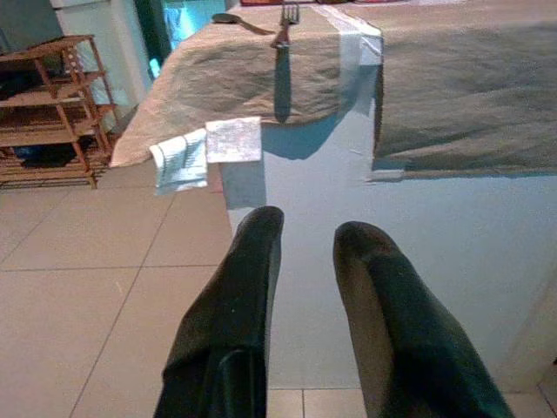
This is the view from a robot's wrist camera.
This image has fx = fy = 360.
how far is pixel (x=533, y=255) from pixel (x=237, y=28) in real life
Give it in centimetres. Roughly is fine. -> 58 cm
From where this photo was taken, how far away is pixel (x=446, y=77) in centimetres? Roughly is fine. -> 40 cm
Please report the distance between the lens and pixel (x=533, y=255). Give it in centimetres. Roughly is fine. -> 58 cm
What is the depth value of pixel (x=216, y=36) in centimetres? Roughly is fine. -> 41 cm
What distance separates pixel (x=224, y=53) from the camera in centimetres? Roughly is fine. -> 39 cm
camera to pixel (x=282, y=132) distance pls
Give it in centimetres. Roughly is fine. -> 46 cm
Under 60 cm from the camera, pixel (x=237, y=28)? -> yes
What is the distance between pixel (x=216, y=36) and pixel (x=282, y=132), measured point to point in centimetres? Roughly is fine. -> 14 cm
